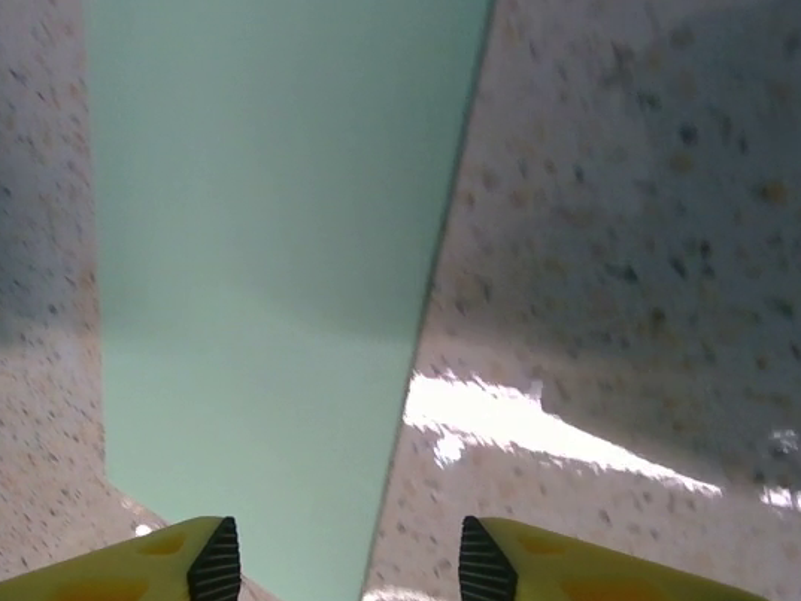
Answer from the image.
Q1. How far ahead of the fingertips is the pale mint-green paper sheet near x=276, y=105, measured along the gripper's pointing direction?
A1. Looks like 58 mm.

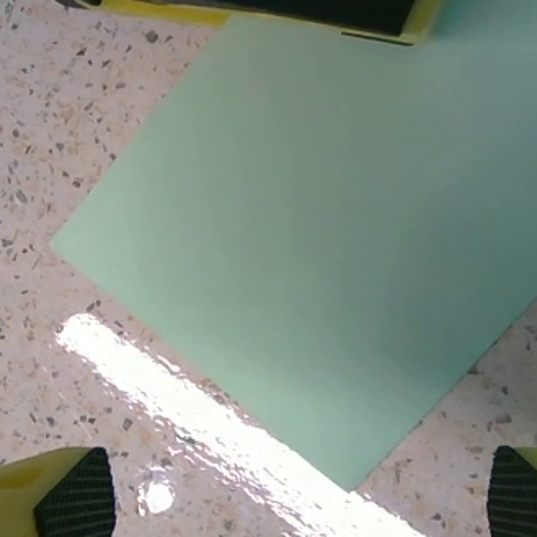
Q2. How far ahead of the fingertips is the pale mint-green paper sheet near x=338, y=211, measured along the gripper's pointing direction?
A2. Looks like 80 mm.

